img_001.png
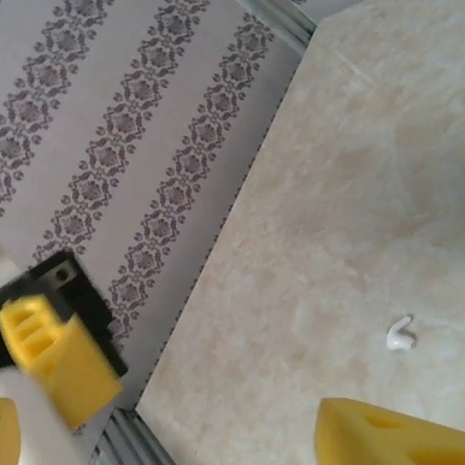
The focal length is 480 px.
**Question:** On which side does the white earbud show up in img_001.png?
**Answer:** Right

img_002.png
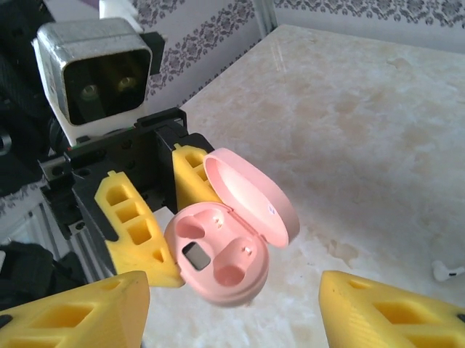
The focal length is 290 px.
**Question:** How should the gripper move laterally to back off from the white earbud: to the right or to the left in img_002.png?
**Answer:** Left

